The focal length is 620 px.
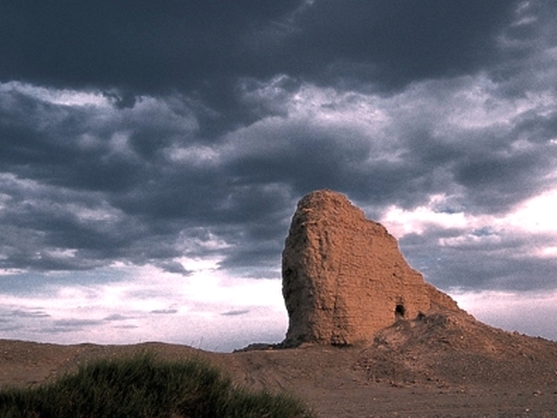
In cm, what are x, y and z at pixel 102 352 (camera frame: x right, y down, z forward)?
(-705, 579, 2510)

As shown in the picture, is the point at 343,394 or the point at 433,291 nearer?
the point at 343,394

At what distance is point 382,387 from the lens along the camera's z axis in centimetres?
2158

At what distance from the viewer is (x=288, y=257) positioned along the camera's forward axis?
89.3 ft

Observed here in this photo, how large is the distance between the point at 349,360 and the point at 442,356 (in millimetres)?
3676

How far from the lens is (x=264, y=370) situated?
22706mm

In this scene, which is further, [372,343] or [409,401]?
[372,343]

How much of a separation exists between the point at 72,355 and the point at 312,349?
970cm

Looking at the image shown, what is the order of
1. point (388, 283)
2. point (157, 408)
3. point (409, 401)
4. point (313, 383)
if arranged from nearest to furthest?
point (157, 408) < point (409, 401) < point (313, 383) < point (388, 283)

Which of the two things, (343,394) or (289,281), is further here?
(289,281)

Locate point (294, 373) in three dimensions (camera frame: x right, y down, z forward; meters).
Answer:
(0.58, 6.12, 22.62)

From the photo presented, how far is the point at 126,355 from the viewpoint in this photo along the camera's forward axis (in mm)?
8987

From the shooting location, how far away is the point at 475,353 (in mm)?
23859

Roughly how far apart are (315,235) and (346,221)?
1.67 meters

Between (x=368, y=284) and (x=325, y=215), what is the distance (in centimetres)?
358

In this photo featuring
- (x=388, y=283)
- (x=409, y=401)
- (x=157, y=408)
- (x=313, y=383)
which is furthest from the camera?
(x=388, y=283)

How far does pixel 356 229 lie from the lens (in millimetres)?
26790

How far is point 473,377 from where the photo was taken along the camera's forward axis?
22.3 m

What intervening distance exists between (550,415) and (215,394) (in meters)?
11.4

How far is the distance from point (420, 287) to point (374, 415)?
14166 millimetres

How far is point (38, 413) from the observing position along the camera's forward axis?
631 cm

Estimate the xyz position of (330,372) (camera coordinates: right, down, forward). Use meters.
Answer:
(1.99, 6.21, 23.07)

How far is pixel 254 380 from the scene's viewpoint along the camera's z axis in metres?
21.7
